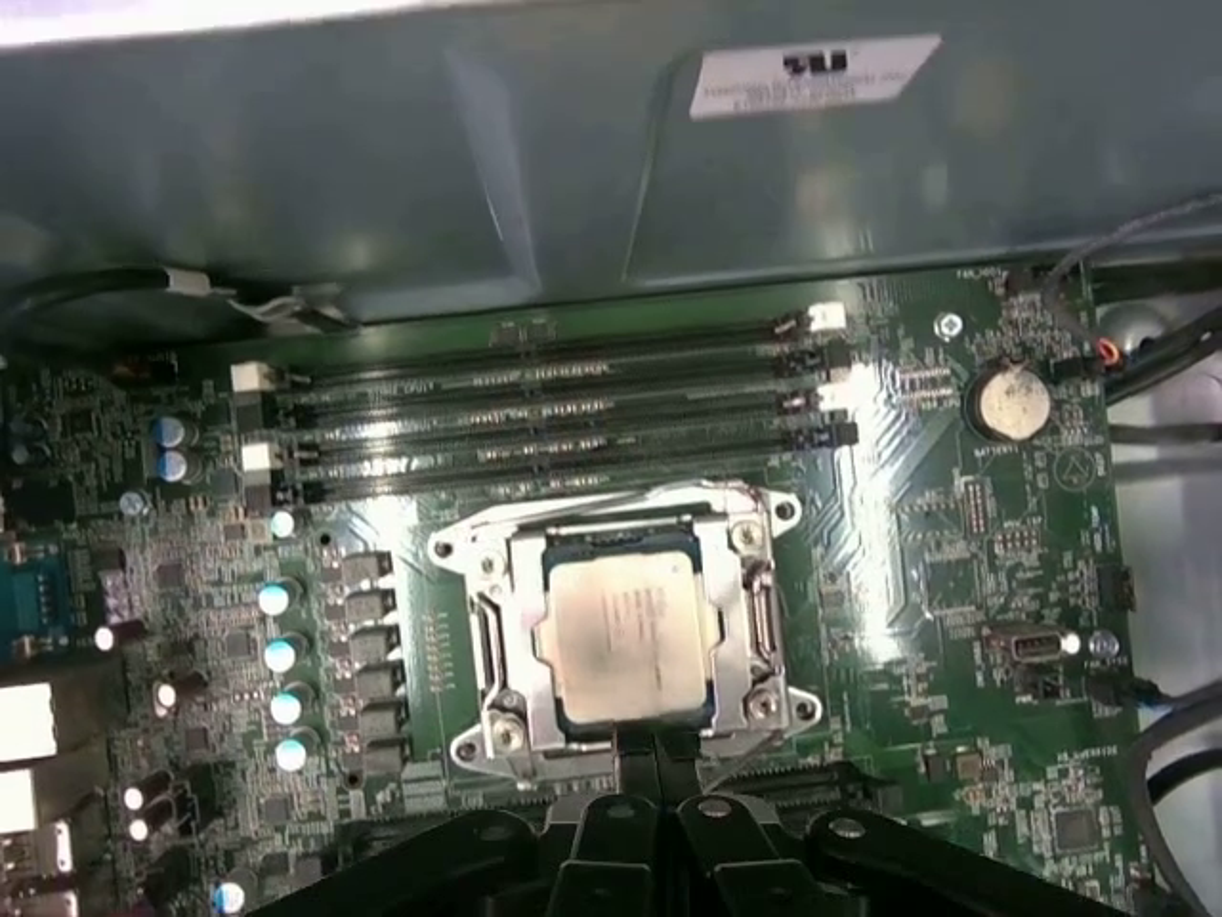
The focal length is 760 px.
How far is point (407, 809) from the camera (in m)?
0.21
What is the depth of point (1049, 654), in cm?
19.9
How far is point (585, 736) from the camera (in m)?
0.20
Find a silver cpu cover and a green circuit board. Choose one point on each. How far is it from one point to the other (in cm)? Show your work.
Silver cpu cover: pixel (625, 606), depth ~ 20.1 cm
Green circuit board: pixel (940, 533), depth ~ 21.2 cm
Offset in the image plane ~ 9.1 cm
Depth offset = 21.2 - 20.1 = 1.1 cm
Straight-line distance = sqrt(offset in the image plane**2 + depth offset**2) = sqrt(9.1**2 + 1.1**2) = 9.2 cm
